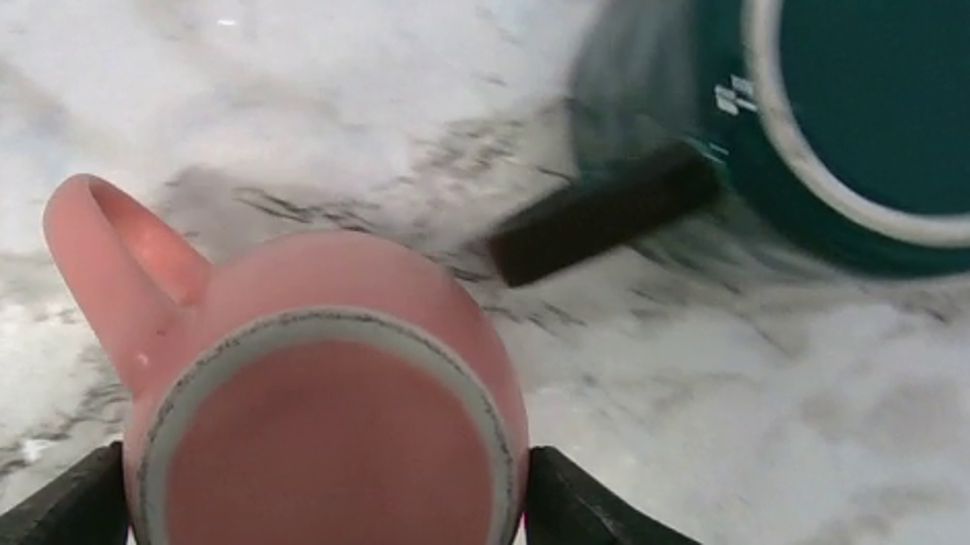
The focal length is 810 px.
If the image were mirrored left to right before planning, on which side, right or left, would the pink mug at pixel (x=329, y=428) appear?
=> Right.
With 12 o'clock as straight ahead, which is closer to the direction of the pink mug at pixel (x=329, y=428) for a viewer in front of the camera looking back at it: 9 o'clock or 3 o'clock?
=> 3 o'clock.
